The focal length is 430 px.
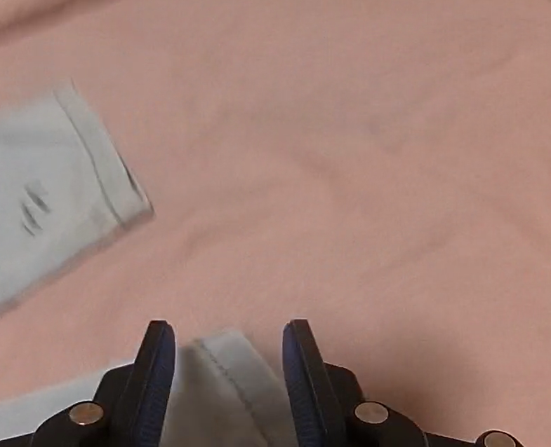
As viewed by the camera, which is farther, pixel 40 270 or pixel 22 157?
pixel 22 157

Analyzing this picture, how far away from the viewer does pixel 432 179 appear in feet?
0.572

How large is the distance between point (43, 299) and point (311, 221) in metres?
0.109

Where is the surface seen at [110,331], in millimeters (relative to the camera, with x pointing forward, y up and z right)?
(141, -38, -57)

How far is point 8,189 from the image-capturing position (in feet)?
0.635

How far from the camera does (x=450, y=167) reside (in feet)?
0.582

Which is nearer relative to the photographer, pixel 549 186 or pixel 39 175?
pixel 549 186

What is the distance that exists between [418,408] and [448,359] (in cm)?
1.9

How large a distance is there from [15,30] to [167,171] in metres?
0.296

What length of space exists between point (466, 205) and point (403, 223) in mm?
29

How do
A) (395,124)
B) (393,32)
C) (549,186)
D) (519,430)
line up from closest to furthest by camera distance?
1. (519,430)
2. (549,186)
3. (395,124)
4. (393,32)

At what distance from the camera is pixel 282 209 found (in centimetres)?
17.0

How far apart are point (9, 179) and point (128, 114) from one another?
7.5cm

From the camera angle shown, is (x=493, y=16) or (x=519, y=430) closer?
(x=519, y=430)

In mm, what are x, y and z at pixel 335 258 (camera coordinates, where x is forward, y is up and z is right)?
(154, -12, 21)

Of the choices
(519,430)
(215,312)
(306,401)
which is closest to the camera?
(306,401)

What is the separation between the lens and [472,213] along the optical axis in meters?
0.162

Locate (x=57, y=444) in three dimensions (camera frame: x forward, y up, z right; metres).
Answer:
(0.061, -0.038, -0.037)

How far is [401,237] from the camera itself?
15.7 centimetres

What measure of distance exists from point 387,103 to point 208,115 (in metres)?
0.091

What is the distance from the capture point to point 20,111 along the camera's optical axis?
24.2cm

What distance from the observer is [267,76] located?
0.764 feet

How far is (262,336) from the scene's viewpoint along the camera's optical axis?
0.136 meters
